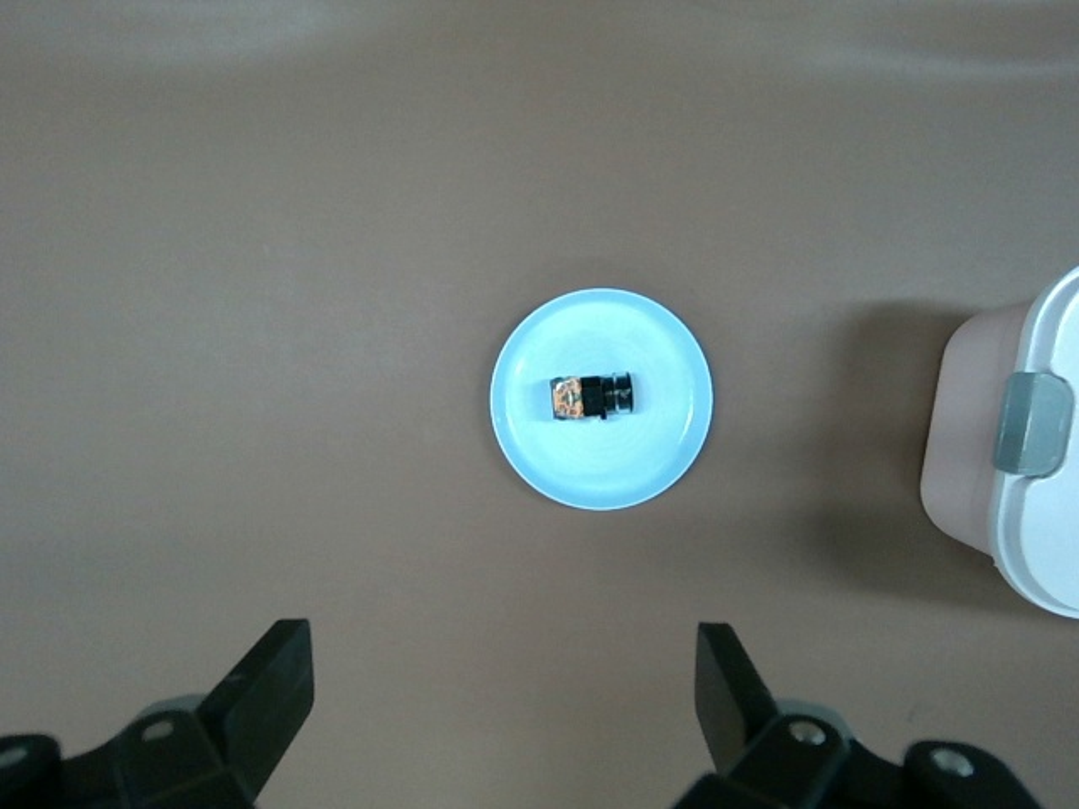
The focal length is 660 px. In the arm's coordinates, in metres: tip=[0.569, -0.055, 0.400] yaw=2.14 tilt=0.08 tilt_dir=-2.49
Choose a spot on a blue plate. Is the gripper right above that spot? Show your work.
Blue plate: at (590, 471)
Spot straight below the gripper: (537, 481)
Error right in the picture ≈ 0.046 m
Error up in the picture ≈ 0.007 m
Picture right, in the arm's axes = (cos(yaw), sin(yaw)) = (cos(2.14), sin(2.14)) = (-0.539, 0.842)
Picture up, in the arm's axes = (-sin(yaw), cos(yaw)) = (-0.842, -0.539)
Move = error right * picture right + error up * picture up = 0.046 * (-0.539, 0.842) + 0.007 * (-0.842, -0.539) = (-0.031, 0.035) m
New position = tip + move = (0.569, -0.055) + (-0.031, 0.035) = (0.538, -0.020) m
Distance to move = sqrt((-0.031)^2 + 0.035^2) = 0.047 m
Lined up (within 0.02 m)? 0.047 >= 0.02, so no
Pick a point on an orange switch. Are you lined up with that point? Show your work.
Orange switch: at (590, 400)
Spot straight below the gripper: (537, 481)
Error right in the picture ≈ 0.046 m
Error up in the picture ≈ 0.068 m
Picture right, in the arm's axes = (cos(yaw), sin(yaw)) = (cos(2.14), sin(2.14)) = (-0.539, 0.842)
Picture up, in the arm's axes = (-sin(yaw), cos(yaw)) = (-0.842, -0.539)
Move = error right * picture right + error up * picture up = 0.046 * (-0.539, 0.842) + 0.068 * (-0.842, -0.539) = (-0.082, 0.002) m
New position = tip + move = (0.569, -0.055) + (-0.082, 0.002) = (0.487, -0.053) m
Distance to move = sqrt((-0.082)^2 + 0.002^2) = 0.082 m
Lined up (within 0.02 m)? 0.082 >= 0.02, so no
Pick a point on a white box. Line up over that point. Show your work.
White box: at (1037, 540)
Spot straight below the gripper: (537, 481)
Error right in the picture ≈ 0.320 m
Error up in the picture ≈ -0.027 m
Picture right, in the arm's axes = (cos(yaw), sin(yaw)) = (cos(2.14), sin(2.14)) = (-0.539, 0.842)
Picture up, in the arm's axes = (-sin(yaw), cos(yaw)) = (-0.842, -0.539)
Move = error right * picture right + error up * picture up = 0.320 * (-0.539, 0.842) + (-0.027) * (-0.842, -0.539) = (-0.150, 0.284) m
New position = tip + move = (0.569, -0.055) + (-0.150, 0.284) = (0.419, 0.229) m
Distance to move = sqrt((-0.150)^2 + 0.284^2) = 0.321 m
Lined up to begin with (within 0.02 m)? 0.321 >= 0.02, so no
